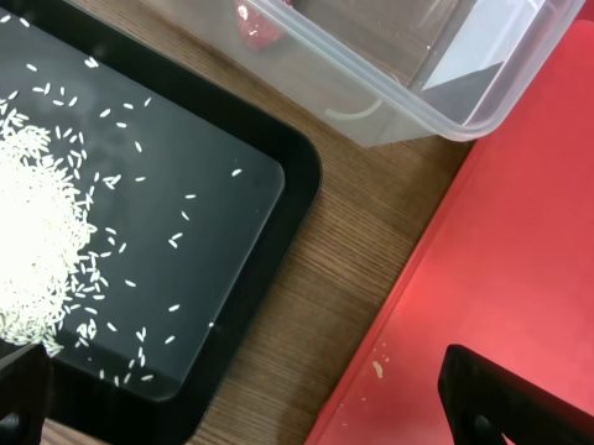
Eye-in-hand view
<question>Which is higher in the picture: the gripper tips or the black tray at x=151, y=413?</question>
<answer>the gripper tips</answer>
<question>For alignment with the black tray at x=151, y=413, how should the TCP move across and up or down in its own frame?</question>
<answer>left by 2.2 inches / down by 5.1 inches</answer>
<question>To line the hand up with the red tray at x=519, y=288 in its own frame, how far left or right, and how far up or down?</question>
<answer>right by 7.4 inches / down by 3.5 inches</answer>
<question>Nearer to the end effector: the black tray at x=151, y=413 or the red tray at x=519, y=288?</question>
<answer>the black tray</answer>
